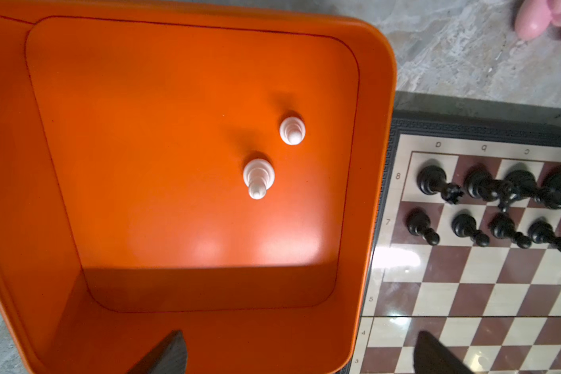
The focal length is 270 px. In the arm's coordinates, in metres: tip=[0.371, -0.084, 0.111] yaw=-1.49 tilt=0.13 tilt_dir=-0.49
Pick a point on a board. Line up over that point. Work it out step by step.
Board: pixel (501, 288)
Going straight down, the gripper lands at: (286, 215)
Offset right in the image ≈ 0.171 m
Offset up in the image ≈ -0.061 m
Image right, in the arm's axes = (cos(yaw), sin(yaw)) = (cos(-1.49), sin(-1.49)) = (0.081, -0.997)
Image up, in the arm's axes = (-sin(yaw), cos(yaw)) = (0.997, 0.081)
Move = offset right × image right + offset up × image up = 0.171 × (0.081, -0.997) + (-0.061) × (0.997, 0.081) = (-0.047, -0.175) m
Target = tip + move = (0.371, -0.084) + (-0.047, -0.175) = (0.324, -0.259) m
Distance to move = √((-0.047)² + (-0.175)²) = 0.181 m
Lined up already (within 0.02 m)? 0.181 ≥ 0.02, so no
